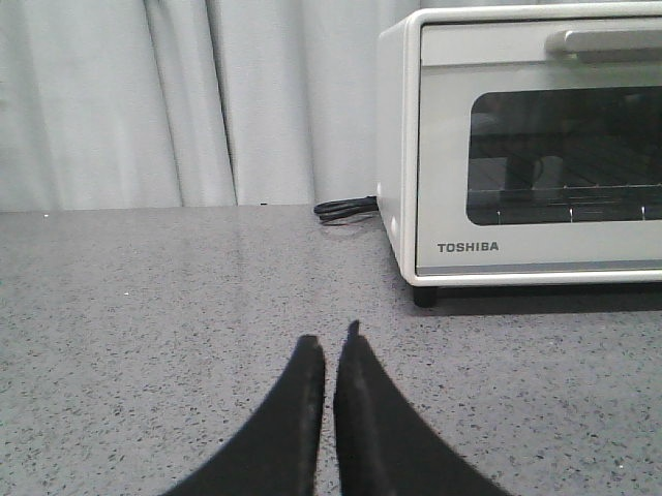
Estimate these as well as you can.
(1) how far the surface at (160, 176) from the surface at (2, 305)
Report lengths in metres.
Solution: approx 0.284 m
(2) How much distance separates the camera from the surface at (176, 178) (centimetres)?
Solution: The surface at (176, 178) sits about 67.1 cm away.
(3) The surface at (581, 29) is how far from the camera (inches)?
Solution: It's roughly 11.8 in from the lens.
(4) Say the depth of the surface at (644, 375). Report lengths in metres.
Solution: Roughly 0.290 m from the viewpoint.
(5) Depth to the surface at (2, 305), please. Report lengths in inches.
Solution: Maybe 16.4 in.
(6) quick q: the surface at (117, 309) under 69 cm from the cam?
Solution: yes
